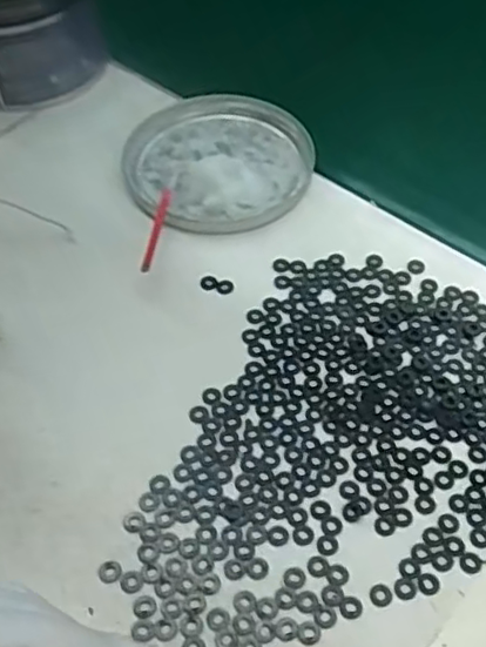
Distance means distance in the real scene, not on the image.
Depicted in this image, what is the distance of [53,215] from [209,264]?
0.108 meters

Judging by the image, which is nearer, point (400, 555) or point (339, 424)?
point (400, 555)

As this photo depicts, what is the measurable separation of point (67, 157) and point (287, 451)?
27.3cm

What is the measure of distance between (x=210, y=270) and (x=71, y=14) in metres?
0.215

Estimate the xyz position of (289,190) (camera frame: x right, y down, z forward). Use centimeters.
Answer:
(3.2, -8.9, 49.8)

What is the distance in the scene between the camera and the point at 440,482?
1.188 feet

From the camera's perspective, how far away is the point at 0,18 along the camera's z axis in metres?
0.504

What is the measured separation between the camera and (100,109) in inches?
21.11

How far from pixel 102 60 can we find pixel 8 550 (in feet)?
1.227

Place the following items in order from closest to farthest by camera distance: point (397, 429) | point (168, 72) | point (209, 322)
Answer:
point (397, 429), point (209, 322), point (168, 72)

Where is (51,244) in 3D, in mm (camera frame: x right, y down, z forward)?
(-124, -50, 480)

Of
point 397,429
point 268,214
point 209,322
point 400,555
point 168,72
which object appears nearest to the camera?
point 400,555

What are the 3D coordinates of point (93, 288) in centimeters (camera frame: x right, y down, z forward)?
(-9.4, -2.1, 46.3)

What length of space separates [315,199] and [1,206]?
20.3 cm

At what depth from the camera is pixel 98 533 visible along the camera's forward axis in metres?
0.349

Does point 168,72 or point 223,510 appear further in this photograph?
point 168,72

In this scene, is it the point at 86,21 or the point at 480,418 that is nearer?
the point at 480,418

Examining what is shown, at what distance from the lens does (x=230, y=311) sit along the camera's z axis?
43.4 cm

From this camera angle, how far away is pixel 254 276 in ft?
1.477

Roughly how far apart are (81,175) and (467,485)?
32.6 cm

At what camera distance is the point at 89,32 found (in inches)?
21.29

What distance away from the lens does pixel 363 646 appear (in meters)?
0.311

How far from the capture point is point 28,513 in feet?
1.169
